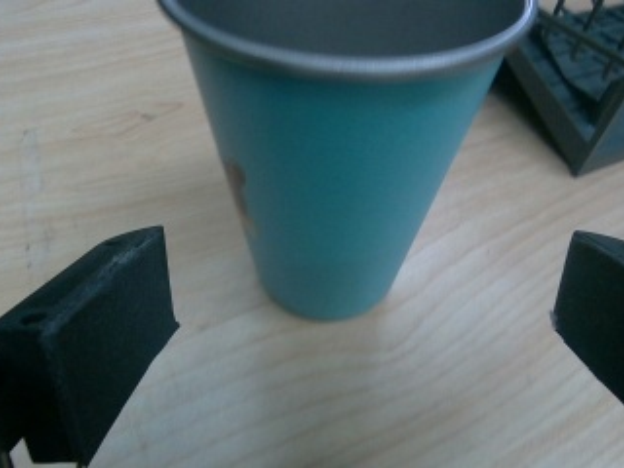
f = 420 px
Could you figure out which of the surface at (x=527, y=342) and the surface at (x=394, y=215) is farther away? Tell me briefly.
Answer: The surface at (x=527, y=342), by depth.
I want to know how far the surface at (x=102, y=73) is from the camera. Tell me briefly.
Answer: About 10.8in from the camera.
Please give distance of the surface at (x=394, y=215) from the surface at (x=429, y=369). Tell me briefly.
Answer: approx 2.9in
